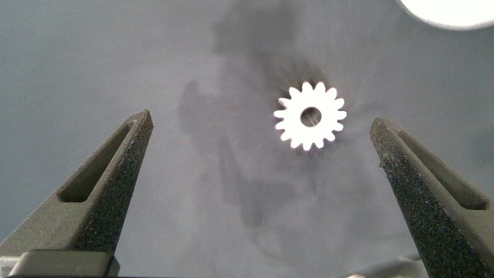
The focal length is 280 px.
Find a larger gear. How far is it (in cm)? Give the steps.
Pixel: (318, 98)
Edges: (303, 82), (316, 145)
Apparent span = √((316 - 303)² + (145 - 82)²) = 64 px
Real span ≈ 4.6 cm
Distance = focal length × real span / apparent span = 280 × 4.6 / 64 = 20.1 cm
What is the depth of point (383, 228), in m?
0.267
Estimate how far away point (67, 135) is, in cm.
23.9
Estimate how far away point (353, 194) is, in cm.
25.4
